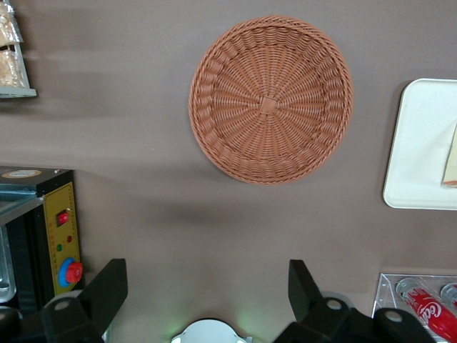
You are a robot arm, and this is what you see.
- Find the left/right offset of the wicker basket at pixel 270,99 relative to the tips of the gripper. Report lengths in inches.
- 3.6 inches to the right.
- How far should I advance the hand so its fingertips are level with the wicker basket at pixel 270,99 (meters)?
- ~0.397 meters.
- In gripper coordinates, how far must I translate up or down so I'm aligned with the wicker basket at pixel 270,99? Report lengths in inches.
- 5.3 inches up.
